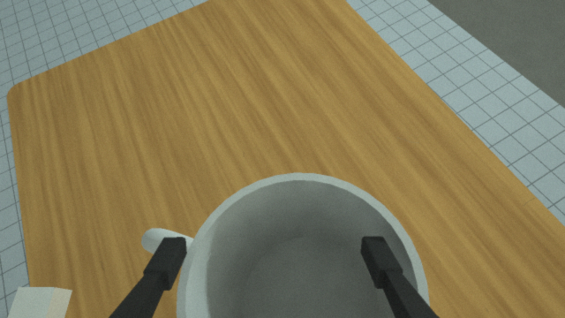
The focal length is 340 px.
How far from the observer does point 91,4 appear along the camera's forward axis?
0.330 meters

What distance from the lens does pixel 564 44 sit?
124.2cm

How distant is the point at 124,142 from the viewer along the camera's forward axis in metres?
0.249

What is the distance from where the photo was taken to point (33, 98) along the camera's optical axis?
28.0cm

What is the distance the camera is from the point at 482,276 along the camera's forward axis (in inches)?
7.17

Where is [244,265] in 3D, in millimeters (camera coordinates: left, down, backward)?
(20, 55, -175)

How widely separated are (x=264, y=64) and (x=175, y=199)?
126 mm

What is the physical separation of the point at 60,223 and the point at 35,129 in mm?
90

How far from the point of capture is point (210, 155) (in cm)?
23.6

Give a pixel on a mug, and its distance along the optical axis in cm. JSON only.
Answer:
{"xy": [290, 253], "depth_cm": 19.5}

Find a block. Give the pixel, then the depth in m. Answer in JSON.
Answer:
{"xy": [40, 302], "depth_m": 0.187}

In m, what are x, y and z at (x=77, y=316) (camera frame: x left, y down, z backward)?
(0.119, 0.092, -0.196)

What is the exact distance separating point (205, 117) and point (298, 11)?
12.8 centimetres

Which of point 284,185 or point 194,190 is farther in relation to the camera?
point 194,190

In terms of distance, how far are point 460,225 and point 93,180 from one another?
24.1 cm

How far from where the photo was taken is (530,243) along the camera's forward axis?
0.613 feet

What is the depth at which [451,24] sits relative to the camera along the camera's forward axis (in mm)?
266

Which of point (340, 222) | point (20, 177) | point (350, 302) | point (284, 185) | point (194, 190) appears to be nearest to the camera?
point (284, 185)

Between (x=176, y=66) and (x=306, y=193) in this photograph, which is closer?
(x=306, y=193)
